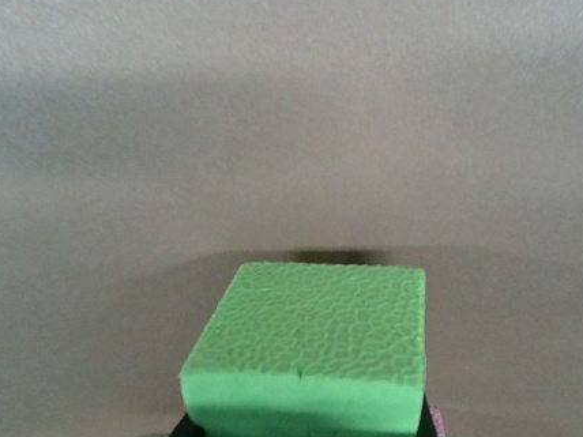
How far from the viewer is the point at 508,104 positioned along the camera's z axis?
0.557ft

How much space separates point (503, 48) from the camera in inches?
6.48

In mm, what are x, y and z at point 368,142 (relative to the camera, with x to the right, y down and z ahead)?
(26, -26, 179)

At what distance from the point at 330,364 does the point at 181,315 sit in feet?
0.329

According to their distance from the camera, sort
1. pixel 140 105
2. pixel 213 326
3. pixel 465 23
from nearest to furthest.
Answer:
pixel 213 326, pixel 465 23, pixel 140 105

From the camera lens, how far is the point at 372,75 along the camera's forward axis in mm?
172

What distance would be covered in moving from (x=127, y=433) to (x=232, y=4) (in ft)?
0.583

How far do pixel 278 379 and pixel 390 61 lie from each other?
10.7cm

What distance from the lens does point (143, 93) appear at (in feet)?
0.599

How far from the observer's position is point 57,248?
20.5 cm

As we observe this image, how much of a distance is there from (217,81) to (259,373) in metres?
0.101

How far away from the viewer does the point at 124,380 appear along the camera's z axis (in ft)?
0.726

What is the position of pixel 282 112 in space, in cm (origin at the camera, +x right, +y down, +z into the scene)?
(-0.3, -3.6, 17.9)

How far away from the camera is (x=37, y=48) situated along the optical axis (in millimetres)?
182

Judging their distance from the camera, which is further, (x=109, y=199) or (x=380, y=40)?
(x=109, y=199)

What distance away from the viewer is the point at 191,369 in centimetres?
12.6

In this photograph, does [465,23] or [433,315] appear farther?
[433,315]

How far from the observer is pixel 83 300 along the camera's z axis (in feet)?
0.692

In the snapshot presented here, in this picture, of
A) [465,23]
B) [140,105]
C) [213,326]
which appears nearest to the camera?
[213,326]

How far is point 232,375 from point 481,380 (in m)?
0.125

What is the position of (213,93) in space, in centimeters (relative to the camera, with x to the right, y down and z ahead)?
(-2.6, -4.2, 18.0)

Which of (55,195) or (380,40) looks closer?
(380,40)

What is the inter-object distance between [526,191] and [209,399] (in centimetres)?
12.6
